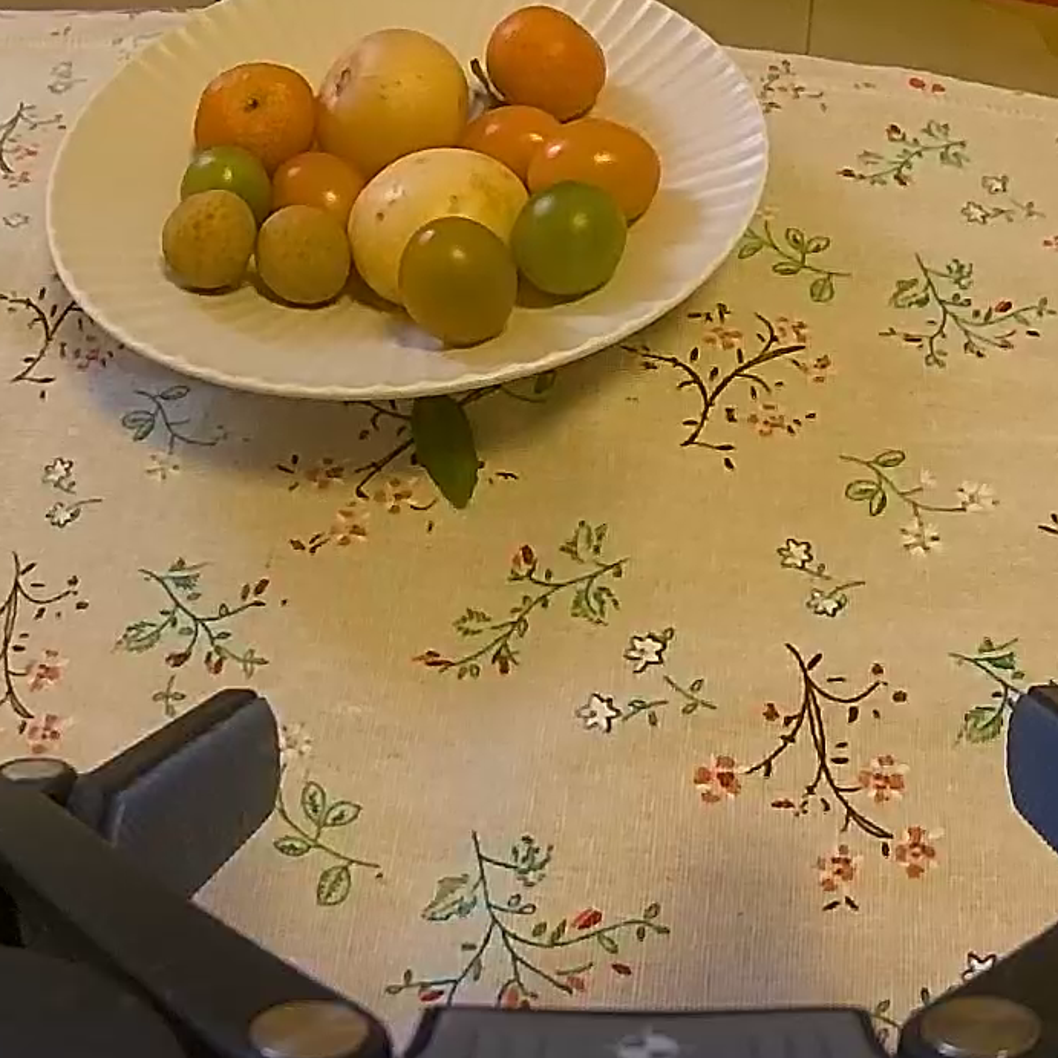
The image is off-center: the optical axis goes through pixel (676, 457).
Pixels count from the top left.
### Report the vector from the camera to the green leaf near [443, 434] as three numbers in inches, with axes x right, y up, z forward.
(-2.0, 0.0, 11.6)

